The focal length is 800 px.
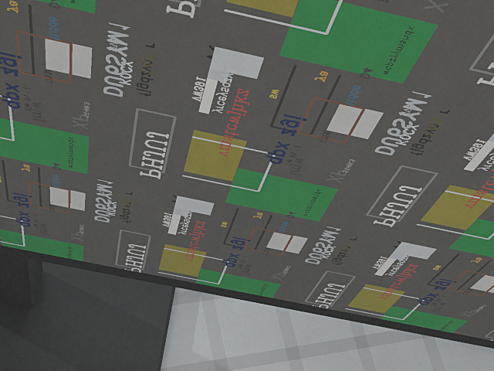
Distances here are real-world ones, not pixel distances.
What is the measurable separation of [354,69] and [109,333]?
29.5 centimetres

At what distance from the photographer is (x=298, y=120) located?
0.268 m

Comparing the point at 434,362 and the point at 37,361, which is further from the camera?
the point at 434,362

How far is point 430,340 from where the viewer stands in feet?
1.752

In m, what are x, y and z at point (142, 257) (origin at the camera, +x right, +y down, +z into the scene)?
(-0.049, 0.034, 0.377)

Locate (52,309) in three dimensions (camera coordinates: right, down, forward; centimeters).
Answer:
(-11.8, 7.5, 48.4)

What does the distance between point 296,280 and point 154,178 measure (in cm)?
9.9

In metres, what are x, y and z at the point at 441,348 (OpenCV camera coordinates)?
(0.130, 0.108, 0.532)

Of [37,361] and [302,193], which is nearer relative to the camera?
[302,193]

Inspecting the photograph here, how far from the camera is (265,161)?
0.958ft

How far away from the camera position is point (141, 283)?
503 mm

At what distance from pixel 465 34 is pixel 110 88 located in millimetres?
114

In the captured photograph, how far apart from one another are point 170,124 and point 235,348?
258 mm

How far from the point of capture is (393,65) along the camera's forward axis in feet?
0.782

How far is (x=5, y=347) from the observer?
18.40 inches

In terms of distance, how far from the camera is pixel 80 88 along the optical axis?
0.878 ft

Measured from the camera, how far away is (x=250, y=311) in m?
0.519

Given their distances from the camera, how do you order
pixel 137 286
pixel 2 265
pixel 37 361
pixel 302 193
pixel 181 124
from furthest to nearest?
pixel 137 286 > pixel 37 361 > pixel 2 265 > pixel 302 193 > pixel 181 124

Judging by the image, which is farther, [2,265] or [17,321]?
[17,321]

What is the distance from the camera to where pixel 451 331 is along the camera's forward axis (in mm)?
407

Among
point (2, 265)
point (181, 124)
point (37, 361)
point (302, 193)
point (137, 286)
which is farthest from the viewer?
point (137, 286)

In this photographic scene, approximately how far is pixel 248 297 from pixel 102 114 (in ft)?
0.514

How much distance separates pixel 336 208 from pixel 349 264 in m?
0.050
